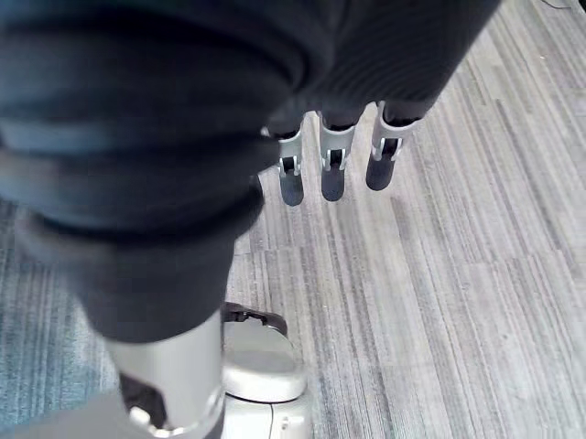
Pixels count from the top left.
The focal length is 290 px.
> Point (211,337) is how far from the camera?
87 mm
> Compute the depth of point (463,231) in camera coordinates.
538 mm
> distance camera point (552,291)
501 mm
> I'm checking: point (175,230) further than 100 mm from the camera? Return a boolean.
false
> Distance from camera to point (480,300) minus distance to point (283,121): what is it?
368 mm
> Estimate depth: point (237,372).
193 mm
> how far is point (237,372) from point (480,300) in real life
483 mm
